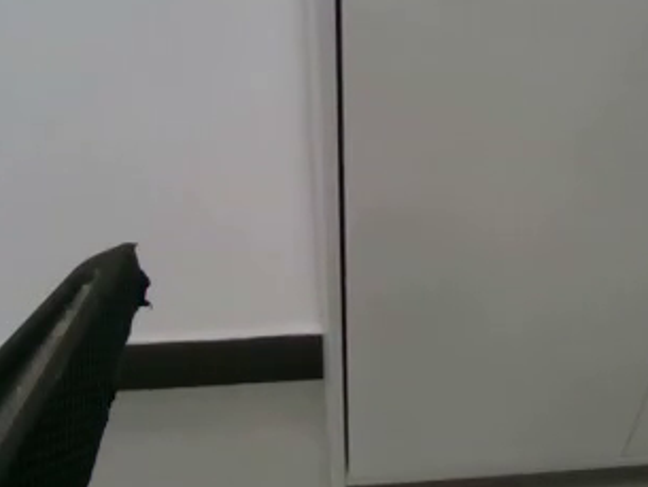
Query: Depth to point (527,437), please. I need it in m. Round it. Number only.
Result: 0.51
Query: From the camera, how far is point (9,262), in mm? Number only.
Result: 655
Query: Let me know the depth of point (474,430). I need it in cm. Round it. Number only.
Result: 50
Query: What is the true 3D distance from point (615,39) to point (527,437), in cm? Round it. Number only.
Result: 30
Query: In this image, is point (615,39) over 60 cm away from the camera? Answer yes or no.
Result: No
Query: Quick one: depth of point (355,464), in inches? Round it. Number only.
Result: 20
